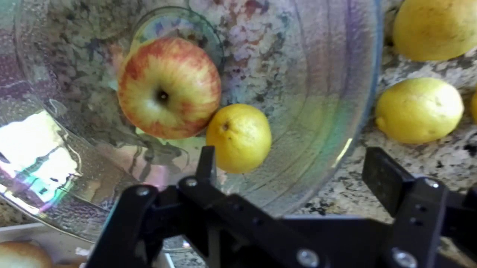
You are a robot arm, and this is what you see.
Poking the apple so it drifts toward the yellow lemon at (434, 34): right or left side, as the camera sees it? left
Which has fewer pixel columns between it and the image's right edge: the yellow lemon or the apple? the yellow lemon
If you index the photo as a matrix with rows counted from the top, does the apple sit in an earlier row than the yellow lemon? no
